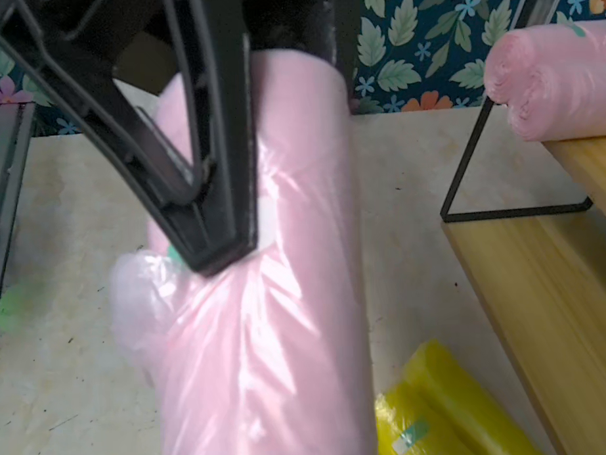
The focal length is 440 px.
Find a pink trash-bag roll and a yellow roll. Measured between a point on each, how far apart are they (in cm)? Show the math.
Pink trash-bag roll: pixel (249, 344), depth ≈ 7.9 cm
Yellow roll: pixel (442, 380), depth ≈ 33.8 cm
Offset in the image plane ≈ 13.0 cm
Depth offset = 33.8 - 7.9 = 25.9 cm
Total distance = √(offset in the image plane² + depth offset²) = √(13.0² + 25.9²) = 29.0 cm
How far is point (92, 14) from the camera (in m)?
0.099
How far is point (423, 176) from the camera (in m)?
0.587
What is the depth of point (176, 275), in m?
0.089
